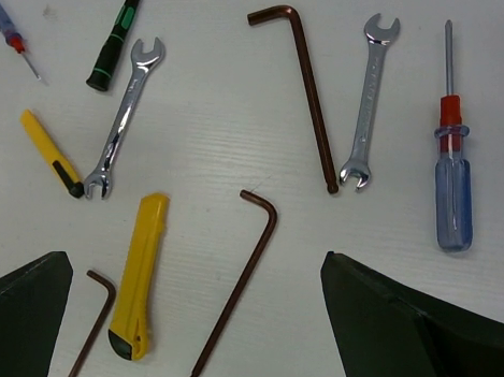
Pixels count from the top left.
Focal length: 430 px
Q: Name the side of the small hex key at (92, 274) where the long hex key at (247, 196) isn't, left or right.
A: left
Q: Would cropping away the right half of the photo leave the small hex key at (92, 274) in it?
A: yes
